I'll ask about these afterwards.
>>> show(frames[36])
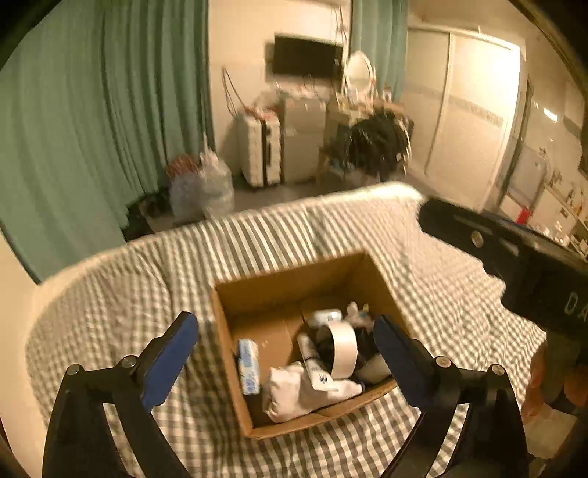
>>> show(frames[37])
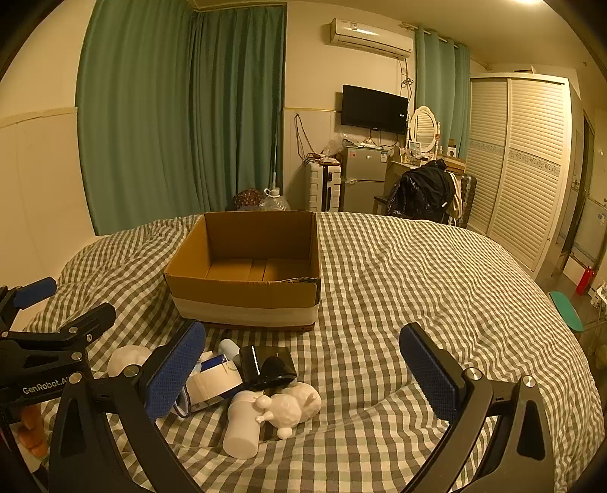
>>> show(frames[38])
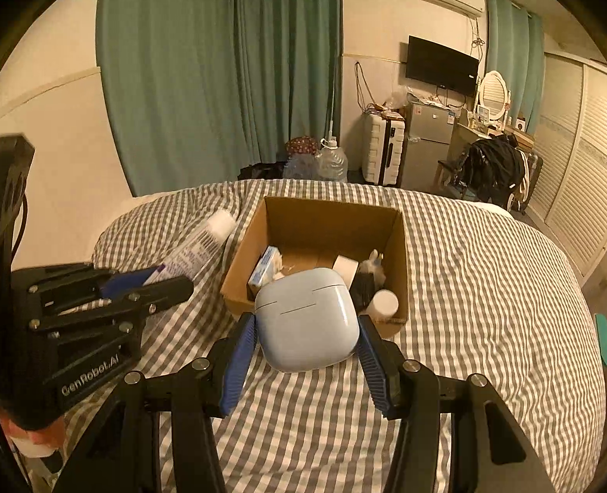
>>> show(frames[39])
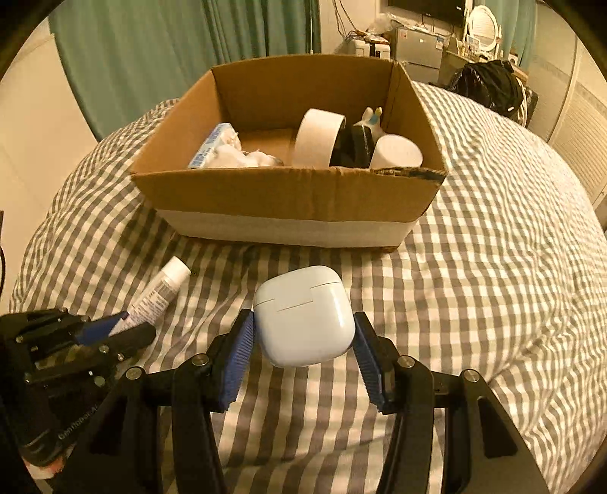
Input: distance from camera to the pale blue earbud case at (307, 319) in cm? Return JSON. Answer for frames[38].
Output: {"value_cm": 10.0}
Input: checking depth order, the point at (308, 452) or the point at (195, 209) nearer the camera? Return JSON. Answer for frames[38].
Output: {"value": "point at (308, 452)"}
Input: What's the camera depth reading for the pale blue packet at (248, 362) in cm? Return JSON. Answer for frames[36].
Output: {"value_cm": 24.8}
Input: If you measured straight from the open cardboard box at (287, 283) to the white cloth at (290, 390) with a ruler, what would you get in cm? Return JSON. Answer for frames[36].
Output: {"value_cm": 14.4}
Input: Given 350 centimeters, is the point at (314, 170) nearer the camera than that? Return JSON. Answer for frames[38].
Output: {"value": true}
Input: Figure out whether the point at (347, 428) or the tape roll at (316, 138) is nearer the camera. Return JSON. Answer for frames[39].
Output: {"value": "point at (347, 428)"}
